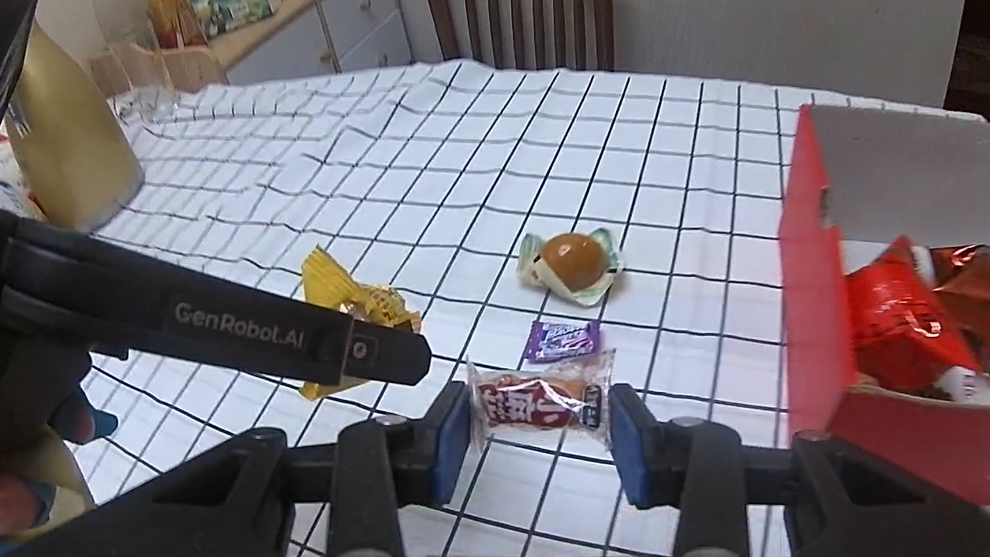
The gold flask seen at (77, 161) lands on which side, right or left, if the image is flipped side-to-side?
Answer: right
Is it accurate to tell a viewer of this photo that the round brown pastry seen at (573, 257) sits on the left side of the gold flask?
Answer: no
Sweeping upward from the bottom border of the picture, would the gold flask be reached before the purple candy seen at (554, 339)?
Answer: no
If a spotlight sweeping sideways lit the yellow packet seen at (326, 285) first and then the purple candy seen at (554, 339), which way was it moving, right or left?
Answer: right
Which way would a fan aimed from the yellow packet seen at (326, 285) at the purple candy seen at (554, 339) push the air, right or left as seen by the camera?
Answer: right
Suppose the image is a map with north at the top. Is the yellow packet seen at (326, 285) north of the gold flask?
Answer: no
